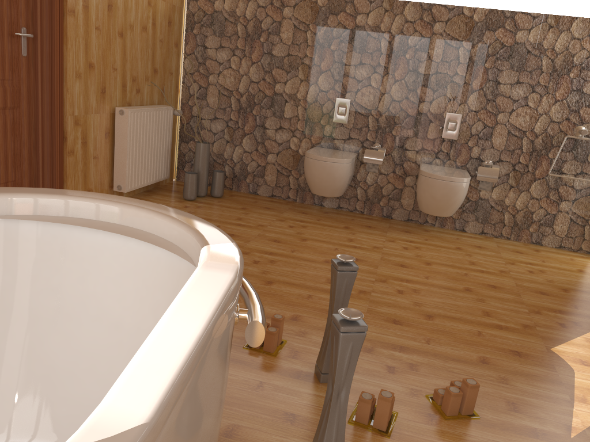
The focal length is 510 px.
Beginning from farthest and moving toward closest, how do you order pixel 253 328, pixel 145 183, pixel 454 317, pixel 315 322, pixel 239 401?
pixel 145 183
pixel 454 317
pixel 315 322
pixel 239 401
pixel 253 328

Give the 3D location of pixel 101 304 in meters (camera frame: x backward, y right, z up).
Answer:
(-1.35, -0.51, -0.22)

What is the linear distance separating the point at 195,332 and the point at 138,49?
342cm

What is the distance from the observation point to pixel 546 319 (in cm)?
268

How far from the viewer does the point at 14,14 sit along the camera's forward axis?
2.80 meters

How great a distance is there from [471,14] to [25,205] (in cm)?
353

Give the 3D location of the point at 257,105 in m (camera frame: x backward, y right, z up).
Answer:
(-4.35, -0.32, 0.99)

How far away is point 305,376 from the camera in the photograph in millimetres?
1897

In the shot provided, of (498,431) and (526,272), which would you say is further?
(526,272)

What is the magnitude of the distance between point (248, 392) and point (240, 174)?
2.97 meters

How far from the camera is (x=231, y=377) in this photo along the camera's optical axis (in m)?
1.83

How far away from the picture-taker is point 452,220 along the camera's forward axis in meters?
4.19

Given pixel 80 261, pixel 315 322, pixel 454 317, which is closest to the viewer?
pixel 80 261

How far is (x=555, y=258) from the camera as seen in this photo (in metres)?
3.81

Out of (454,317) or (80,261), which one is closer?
(80,261)

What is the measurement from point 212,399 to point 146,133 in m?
3.18

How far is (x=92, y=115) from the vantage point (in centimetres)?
337

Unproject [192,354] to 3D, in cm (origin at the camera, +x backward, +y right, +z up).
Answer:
(-79, -16, -21)

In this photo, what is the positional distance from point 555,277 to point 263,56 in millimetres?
2774

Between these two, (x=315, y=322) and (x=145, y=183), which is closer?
(x=315, y=322)

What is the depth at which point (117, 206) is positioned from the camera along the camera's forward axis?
1.32m

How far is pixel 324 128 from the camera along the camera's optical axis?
14.0ft

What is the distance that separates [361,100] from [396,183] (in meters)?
0.74
